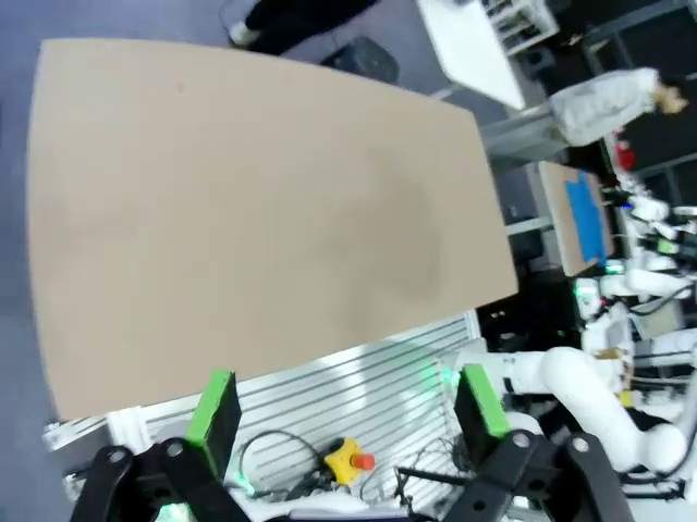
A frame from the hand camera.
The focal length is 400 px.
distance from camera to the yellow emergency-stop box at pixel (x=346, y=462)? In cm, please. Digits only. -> 74.9
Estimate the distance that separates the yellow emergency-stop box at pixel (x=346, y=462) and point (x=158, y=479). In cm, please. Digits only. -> 74.6
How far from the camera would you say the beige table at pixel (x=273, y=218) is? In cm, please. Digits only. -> 66.5
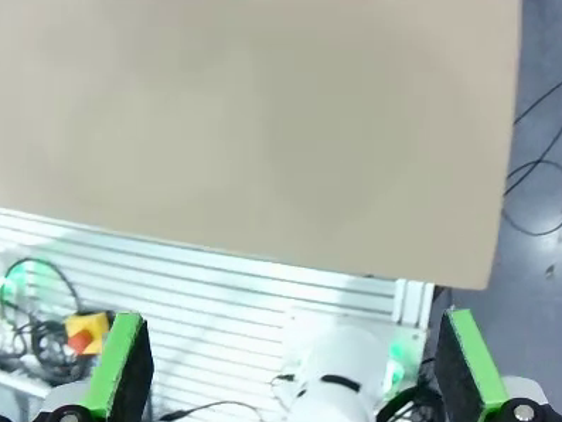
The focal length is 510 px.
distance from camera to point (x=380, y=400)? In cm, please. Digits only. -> 75.7
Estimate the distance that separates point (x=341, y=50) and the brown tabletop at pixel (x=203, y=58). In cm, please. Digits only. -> 19.8
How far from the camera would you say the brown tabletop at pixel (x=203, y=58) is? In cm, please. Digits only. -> 70.5
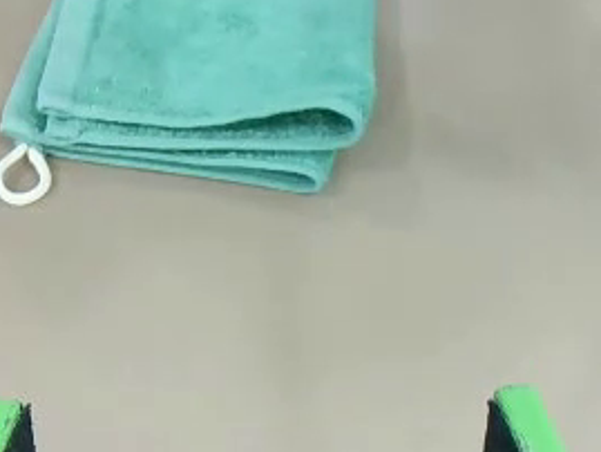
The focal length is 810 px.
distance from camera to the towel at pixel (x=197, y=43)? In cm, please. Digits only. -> 42.7
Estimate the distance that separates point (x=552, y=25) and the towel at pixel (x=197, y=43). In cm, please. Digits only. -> 21.6
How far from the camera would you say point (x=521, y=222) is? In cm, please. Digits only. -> 41.0
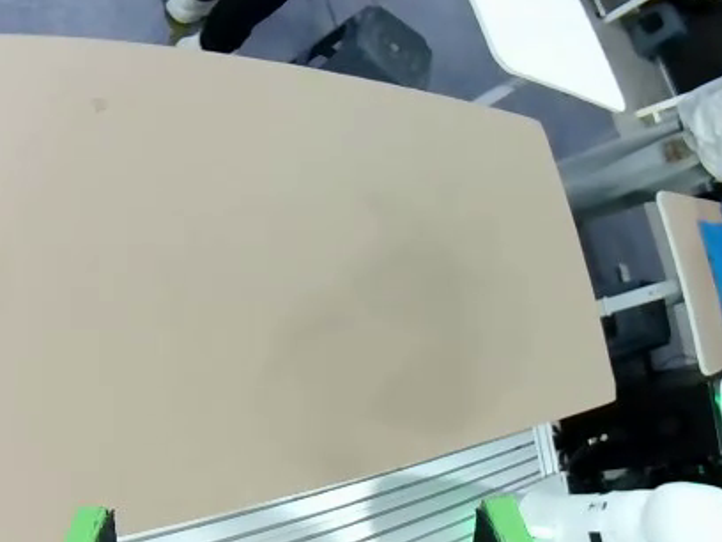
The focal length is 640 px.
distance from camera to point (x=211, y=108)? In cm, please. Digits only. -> 81.5
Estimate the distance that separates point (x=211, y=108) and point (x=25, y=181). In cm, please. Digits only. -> 27.3
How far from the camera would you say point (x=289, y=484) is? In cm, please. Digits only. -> 71.4
